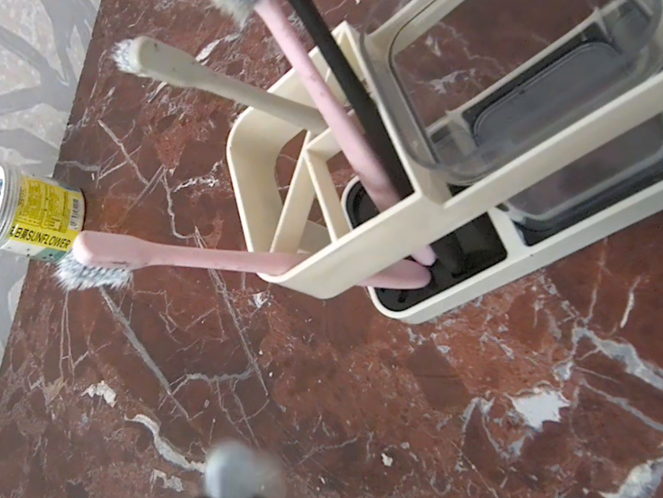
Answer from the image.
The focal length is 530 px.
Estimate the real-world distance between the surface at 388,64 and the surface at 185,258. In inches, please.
4.3

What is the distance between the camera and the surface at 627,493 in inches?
9.4

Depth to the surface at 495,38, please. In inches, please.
12.0

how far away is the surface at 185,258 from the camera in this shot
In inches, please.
6.8

